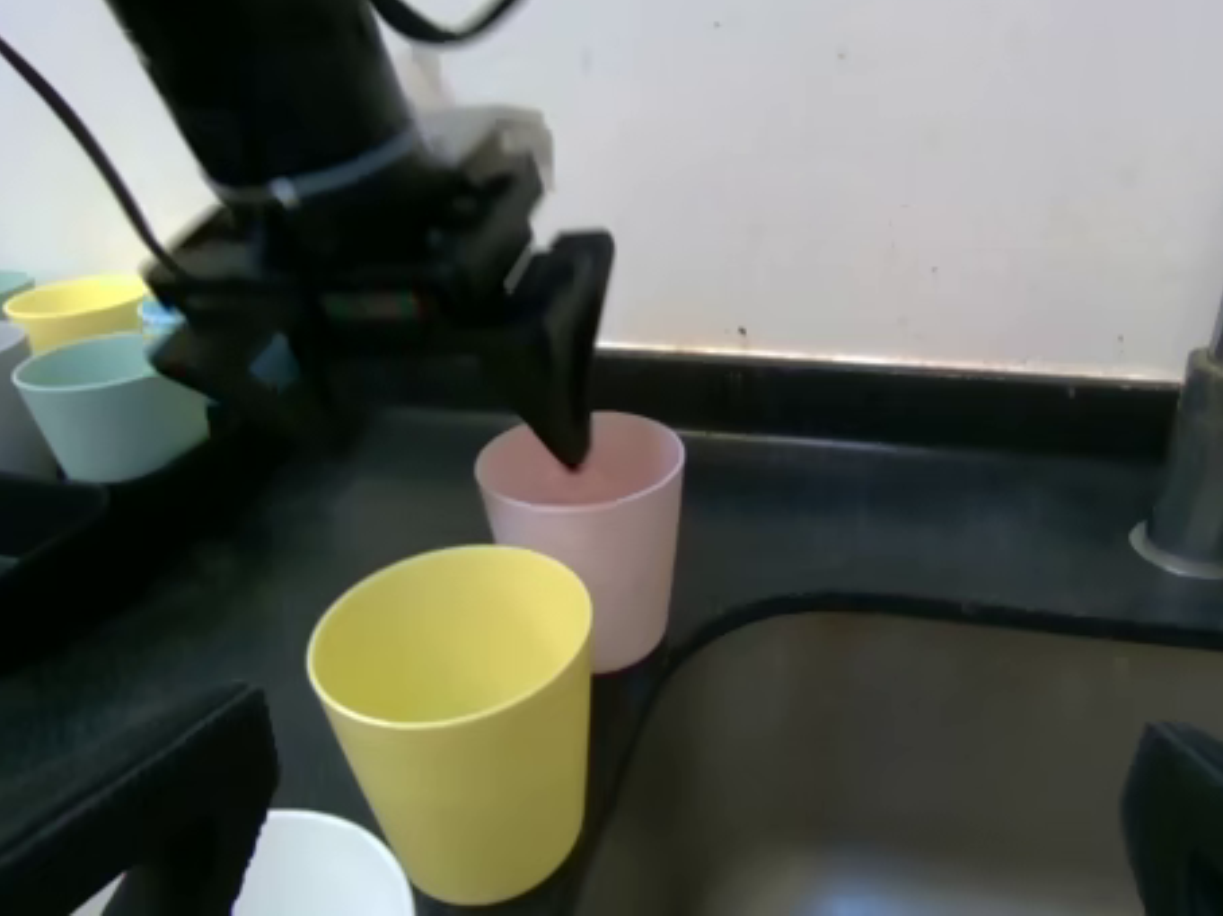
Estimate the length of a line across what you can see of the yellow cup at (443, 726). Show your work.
True size ≈ 6.6 cm
Edge pixels: (332, 726), (585, 726)
Apparent size = 585 - 332 = 253 px
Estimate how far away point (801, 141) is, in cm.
46.7
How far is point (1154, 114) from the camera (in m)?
0.426
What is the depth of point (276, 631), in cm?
36.7
